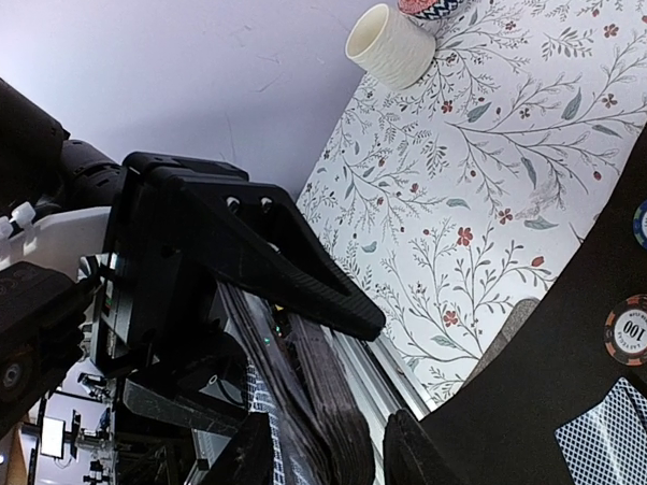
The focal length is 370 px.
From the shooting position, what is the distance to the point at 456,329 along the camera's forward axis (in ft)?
1.006

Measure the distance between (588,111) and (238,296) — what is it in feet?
1.010

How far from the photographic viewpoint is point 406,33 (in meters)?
0.400

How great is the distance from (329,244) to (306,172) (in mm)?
232

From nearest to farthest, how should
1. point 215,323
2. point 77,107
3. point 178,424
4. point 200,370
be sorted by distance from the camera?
point 178,424 < point 200,370 < point 215,323 < point 77,107

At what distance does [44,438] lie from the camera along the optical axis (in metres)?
2.338

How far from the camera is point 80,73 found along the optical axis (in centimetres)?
46.3

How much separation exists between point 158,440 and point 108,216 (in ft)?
12.649

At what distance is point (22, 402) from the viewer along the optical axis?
69 millimetres

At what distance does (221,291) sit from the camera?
11.0cm

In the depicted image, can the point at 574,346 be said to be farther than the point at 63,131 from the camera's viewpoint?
Yes

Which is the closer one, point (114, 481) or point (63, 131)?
point (63, 131)

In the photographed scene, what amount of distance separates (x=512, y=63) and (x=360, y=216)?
0.872 feet

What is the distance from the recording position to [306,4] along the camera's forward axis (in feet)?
1.759

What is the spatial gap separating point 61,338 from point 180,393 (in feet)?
0.191

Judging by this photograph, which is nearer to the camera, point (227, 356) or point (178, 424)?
point (178, 424)

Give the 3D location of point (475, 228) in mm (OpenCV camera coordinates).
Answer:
(140, -13, 319)

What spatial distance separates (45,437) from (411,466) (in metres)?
3.840

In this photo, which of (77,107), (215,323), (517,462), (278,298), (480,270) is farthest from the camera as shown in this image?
(77,107)

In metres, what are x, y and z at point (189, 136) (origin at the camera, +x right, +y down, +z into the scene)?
(-0.232, -0.184, 0.589)

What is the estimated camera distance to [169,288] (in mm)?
136

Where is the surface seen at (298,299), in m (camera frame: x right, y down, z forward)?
(-0.008, 0.017, 0.108)

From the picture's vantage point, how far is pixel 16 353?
6.6cm
